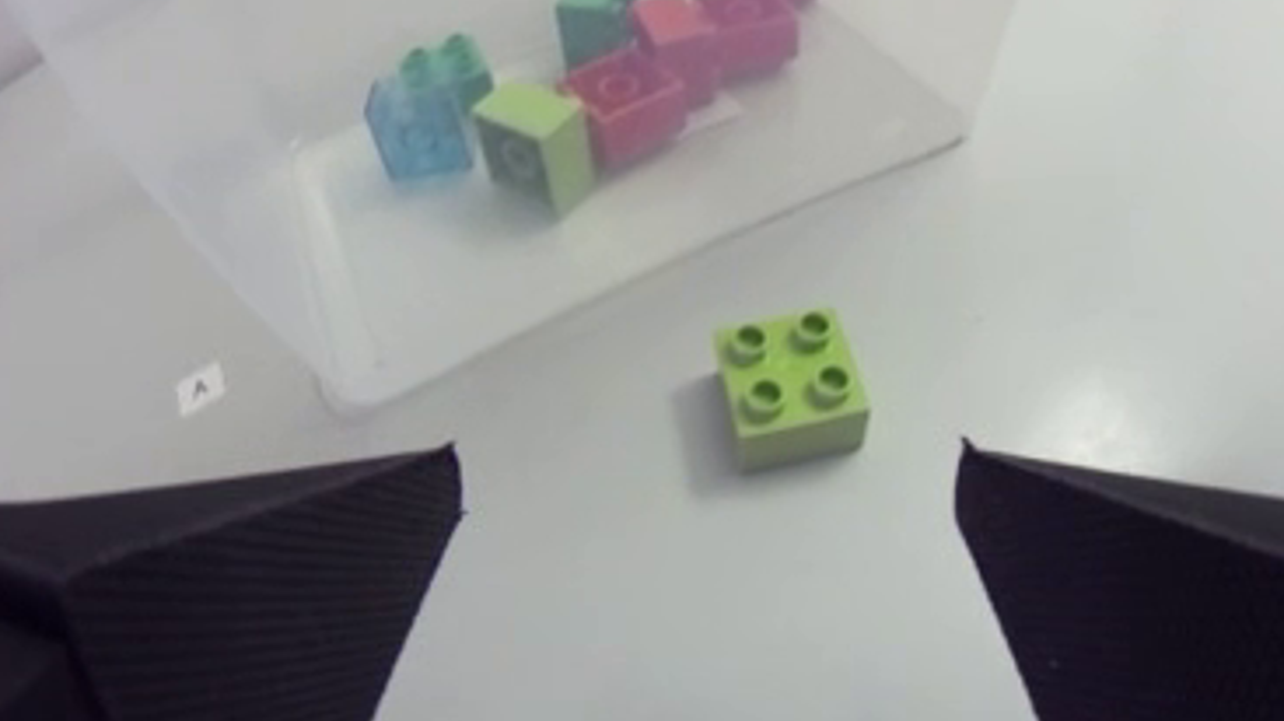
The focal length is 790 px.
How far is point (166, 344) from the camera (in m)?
0.228
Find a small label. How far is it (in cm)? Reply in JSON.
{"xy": [204, 386], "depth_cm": 21.6}
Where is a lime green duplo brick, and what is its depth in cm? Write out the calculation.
Position in the image: (795, 397)
Endpoints: (779, 320), (807, 457)
Apparent size = √((807 − 779)² + (457 − 320)²) = 140 px
Real size ≈ 3.4 cm
Distance = focal length × real size / apparent size = 790 × 3.4 / 140 = 19.2 cm
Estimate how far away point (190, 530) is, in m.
0.051
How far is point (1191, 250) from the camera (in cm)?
22.9
